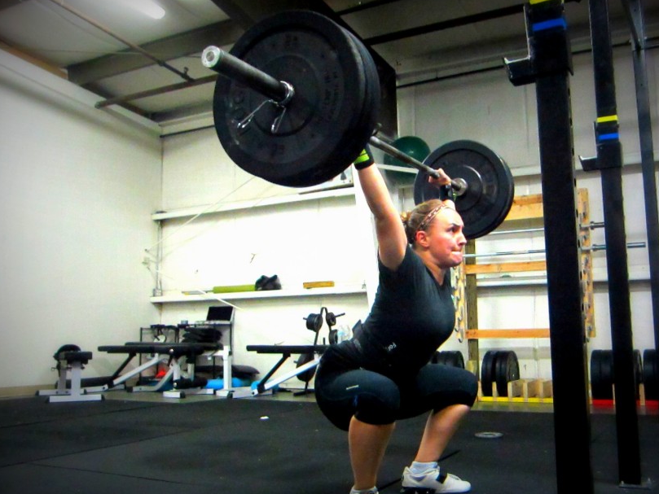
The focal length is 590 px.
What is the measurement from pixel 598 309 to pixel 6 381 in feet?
18.0

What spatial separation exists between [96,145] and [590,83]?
526cm

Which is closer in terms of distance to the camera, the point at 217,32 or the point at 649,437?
the point at 649,437

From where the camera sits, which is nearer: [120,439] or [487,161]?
[487,161]

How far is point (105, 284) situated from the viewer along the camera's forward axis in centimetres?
682

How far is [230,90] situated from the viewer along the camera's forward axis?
4.93ft

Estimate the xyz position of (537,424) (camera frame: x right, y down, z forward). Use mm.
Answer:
(1201, 1026, 3372)

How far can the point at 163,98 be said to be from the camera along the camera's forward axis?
7.17 meters

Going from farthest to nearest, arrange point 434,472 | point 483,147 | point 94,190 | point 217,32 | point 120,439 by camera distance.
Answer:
point 94,190
point 217,32
point 120,439
point 483,147
point 434,472

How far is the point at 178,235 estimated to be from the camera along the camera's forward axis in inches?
294

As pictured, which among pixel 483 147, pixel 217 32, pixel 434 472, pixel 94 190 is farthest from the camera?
pixel 94 190

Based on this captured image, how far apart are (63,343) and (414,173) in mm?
4053

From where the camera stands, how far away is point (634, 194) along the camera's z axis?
505 cm

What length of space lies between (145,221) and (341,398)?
6320mm

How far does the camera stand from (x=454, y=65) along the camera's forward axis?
595cm

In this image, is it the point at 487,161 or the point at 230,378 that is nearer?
the point at 487,161

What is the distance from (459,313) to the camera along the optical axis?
5.07 metres

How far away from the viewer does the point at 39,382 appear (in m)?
6.04

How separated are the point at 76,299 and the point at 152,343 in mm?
1361

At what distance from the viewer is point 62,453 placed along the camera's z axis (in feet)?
9.06

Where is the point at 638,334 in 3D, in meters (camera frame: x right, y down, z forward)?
(2.61, 0.74, 4.91)

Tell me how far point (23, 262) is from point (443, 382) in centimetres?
531

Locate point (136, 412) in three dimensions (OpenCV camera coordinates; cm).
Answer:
(-142, 122, 439)
